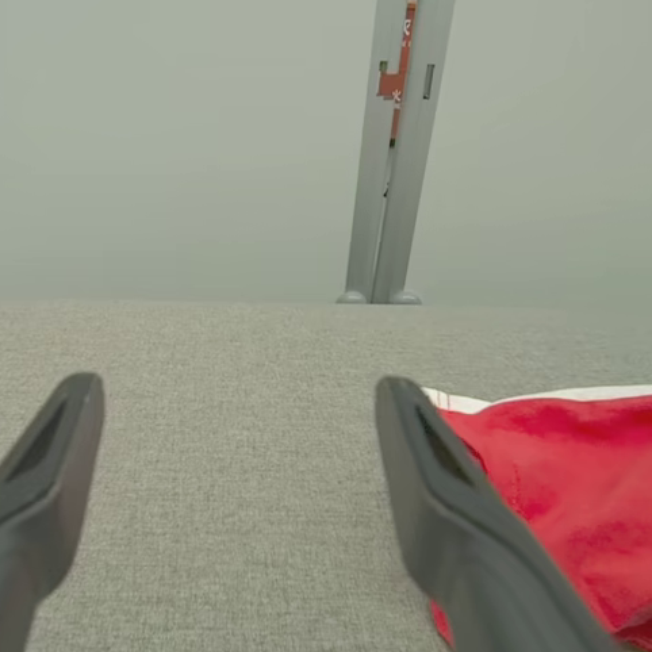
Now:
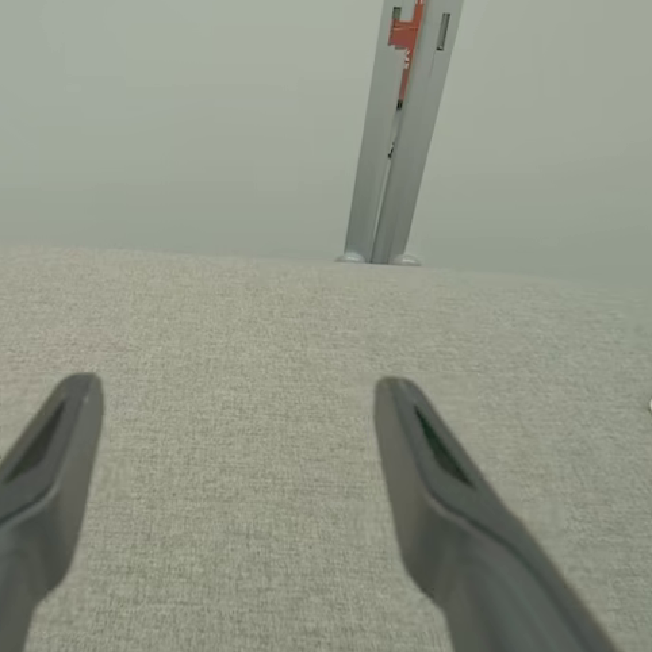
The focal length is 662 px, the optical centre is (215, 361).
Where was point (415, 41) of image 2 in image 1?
[404, 83]
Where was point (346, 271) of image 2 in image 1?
[347, 312]
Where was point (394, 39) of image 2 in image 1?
[382, 89]
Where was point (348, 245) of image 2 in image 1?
[348, 287]
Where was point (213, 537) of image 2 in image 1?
[233, 567]
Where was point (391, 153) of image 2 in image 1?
[385, 195]
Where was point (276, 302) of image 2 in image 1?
[282, 345]
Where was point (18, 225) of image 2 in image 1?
[31, 278]
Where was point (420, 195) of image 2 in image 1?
[415, 234]
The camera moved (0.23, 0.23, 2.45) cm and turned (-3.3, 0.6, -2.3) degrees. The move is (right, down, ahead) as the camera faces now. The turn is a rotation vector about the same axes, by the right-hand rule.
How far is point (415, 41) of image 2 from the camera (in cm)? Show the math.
Same point in image 1: (404, 83)
Lens distortion: small
Without the rotation = (404, 83) rotated by (3.3, -0.6, 2.3) degrees = (413, 46)
Disparity in y = 46 - 41 = 5 px, too small to triangulate
Depth by eye ≈ 65.7 cm
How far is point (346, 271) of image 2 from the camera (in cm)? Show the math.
Same point in image 1: (347, 312)
Lens distortion: small
Without the rotation = (347, 312) rotated by (3.3, -0.6, 2.3) degrees = (343, 279)
Disparity in y = 279 - 271 = 8 px, too small to triangulate
Depth by eye ≈ 44.5 cm
